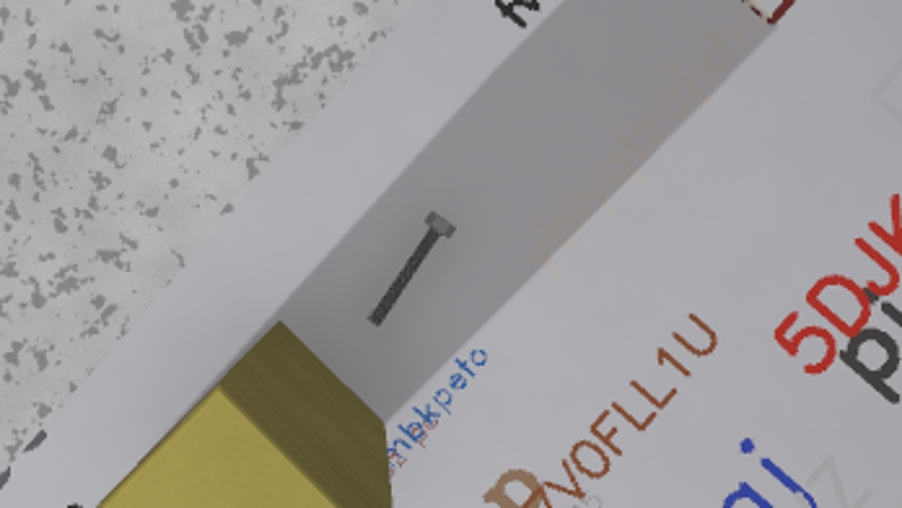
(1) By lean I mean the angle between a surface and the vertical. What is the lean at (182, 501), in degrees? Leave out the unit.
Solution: 90
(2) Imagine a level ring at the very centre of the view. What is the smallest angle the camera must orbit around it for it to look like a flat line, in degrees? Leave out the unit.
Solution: 86
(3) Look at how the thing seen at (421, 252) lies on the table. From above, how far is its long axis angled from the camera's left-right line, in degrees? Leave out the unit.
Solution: 55
